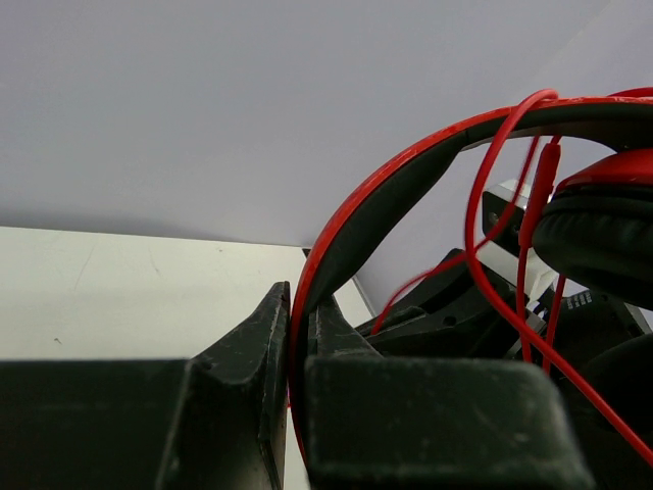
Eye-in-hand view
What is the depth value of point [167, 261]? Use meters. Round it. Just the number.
0.64
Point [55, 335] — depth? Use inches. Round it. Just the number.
18
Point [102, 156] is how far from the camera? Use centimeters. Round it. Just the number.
50
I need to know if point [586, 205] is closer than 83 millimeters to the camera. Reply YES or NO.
NO
